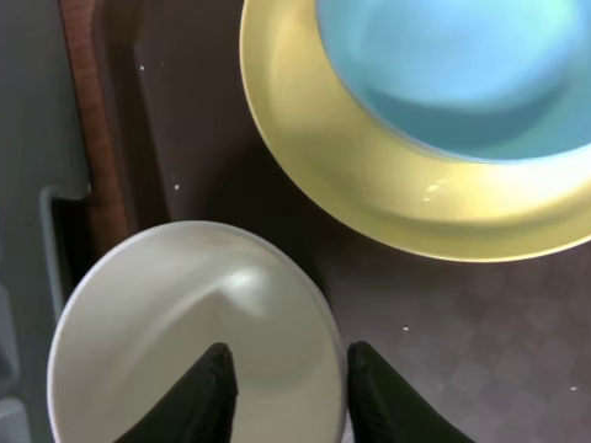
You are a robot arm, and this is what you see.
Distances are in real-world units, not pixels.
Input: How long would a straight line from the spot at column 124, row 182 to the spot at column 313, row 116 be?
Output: ~9.6 cm
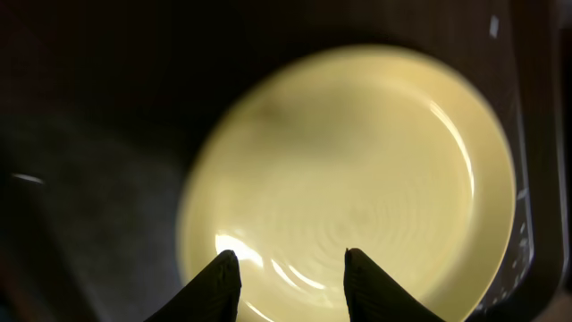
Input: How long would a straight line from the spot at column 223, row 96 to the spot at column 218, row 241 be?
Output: ~7.7 cm
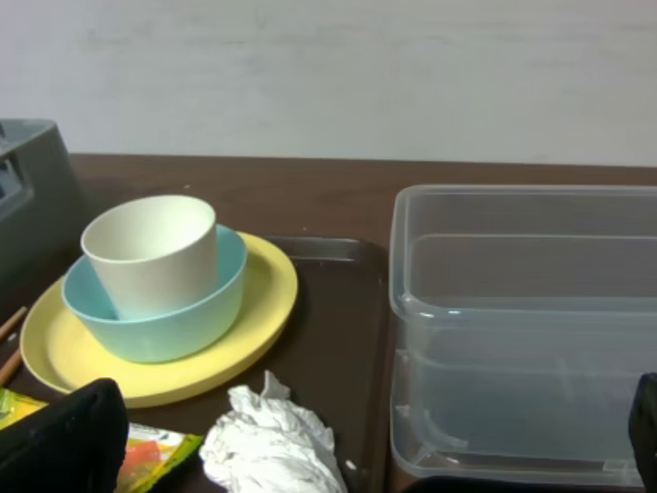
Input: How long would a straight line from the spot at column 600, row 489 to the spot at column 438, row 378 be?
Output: ~9.4 cm
